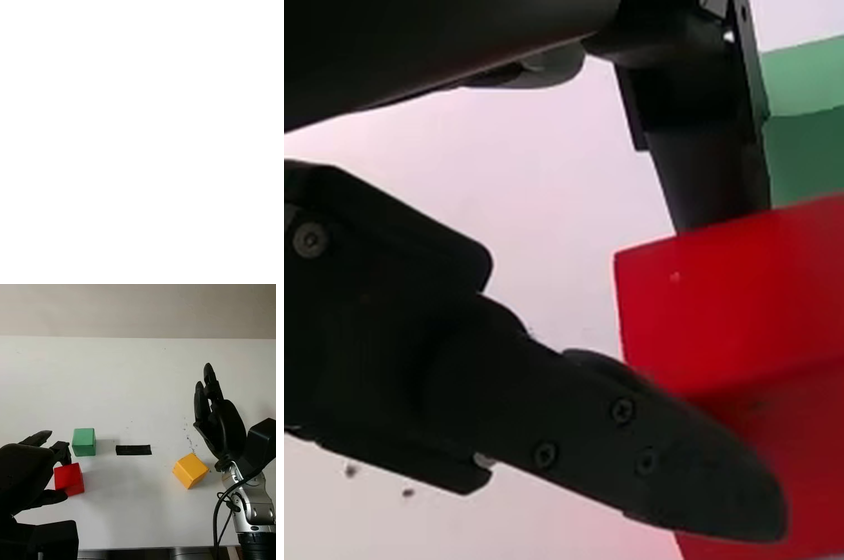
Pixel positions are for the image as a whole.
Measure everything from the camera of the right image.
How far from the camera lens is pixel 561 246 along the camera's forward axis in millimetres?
264

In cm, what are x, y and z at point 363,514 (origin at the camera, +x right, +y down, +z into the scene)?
(-4.6, 5.3, 20.1)

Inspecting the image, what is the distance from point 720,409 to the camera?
0.132 meters

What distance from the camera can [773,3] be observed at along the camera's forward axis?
1.171ft

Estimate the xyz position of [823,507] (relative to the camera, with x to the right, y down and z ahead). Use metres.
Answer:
(0.044, 0.038, 0.151)

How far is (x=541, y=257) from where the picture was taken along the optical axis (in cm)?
26.4

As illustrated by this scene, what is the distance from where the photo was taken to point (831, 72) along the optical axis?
0.208 meters

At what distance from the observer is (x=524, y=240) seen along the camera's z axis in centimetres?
27.4

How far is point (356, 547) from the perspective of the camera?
0.194 meters

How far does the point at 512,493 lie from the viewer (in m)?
0.193

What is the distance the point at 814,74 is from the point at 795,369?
10.3 centimetres

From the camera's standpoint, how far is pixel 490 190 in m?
0.304

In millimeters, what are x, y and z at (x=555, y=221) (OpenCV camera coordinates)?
(-3, -19, 276)
